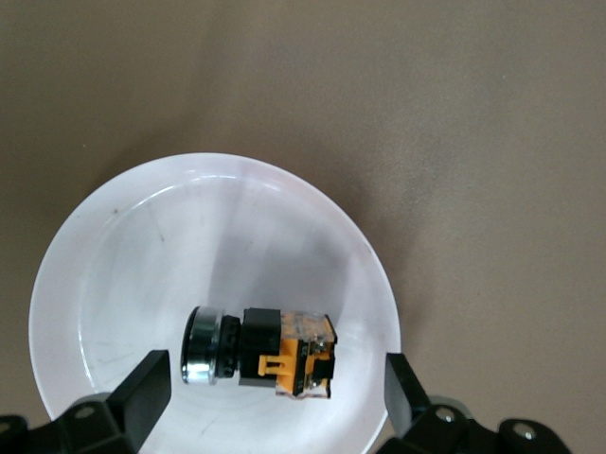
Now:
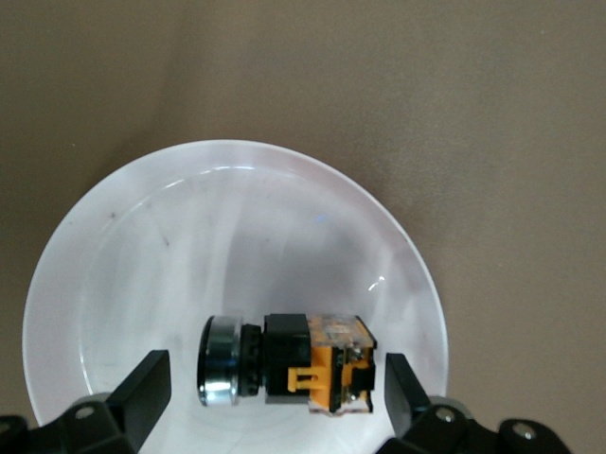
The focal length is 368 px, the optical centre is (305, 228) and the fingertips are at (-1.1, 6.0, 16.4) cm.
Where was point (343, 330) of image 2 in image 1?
[310, 326]
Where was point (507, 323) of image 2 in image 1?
[458, 329]
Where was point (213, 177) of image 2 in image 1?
[207, 183]
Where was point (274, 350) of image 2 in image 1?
[248, 339]
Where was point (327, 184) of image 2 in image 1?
[306, 198]
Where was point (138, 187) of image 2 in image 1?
[140, 188]
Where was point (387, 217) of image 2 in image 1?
[356, 230]
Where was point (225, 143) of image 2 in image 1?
[219, 156]
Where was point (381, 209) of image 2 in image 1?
[350, 224]
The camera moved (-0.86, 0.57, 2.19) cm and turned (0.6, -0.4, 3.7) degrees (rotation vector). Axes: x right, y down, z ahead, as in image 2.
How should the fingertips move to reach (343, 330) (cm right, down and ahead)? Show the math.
Match in image 1: (310, 326)
Lens distortion: small
Corrected for the turn = (310, 326) rotated by (-0.6, 0.4, -3.7) degrees = (319, 330)
Parallax in x = 319 - 343 = -24 px
Pixels from centre = 319 - 305 = 14 px
Depth = (focal length * move right - pixels from centre * move ahead) / parallax = (368 * (-0.86) - 14 * 2.19) / (-24) = (-316.48 - 30.66) / (-24) = -347.14 / (-24) = 14.5 cm
Right of the camera = (x - centre x) * depth / focal length = (343 - 305) * 14.5 / 368 = 1.5 cm
Down from the camera = (y - centre y) * depth / focal length = (330 - 228) * 14.5 / 368 = 4.0 cm
From the fingertips = (right, down, depth) - fingertips = (1.5, 4.0, 14.5) - (-1.1, 6.0, 16.4) = (2.6, -2.0, -1.9) cm
Between the fingers? no
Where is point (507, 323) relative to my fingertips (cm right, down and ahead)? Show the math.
Match in image 1: (458, 329)
Lens distortion: small
Corrected for the turn = (458, 329) rotated by (-0.6, 0.4, -3.7) degrees = (468, 323)
Parallax in x = 468 - 507 = -39 px
Pixels from centre = 468 - 305 = 163 px
Depth = (focal length * move right - pixels from centre * move ahead) / parallax = (368 * (-0.86) - 163 * 2.19) / (-39) = (-316.48 - 356.97) / (-39) = -673.45 / (-39) = 17.3 cm
Right of the camera = (x - centre x) * depth / focal length = (507 - 305) * 17.3 / 368 = 9.5 cm
Down from the camera = (y - centre y) * depth / focal length = (323 - 228) * 17.3 / 368 = 4.5 cm
From the fingertips = (right, down, depth) - fingertips = (9.5, 4.5, 17.3) - (-1.1, 6.0, 16.4) = (10.6, -1.5, 0.9) cm
Between the fingers? no
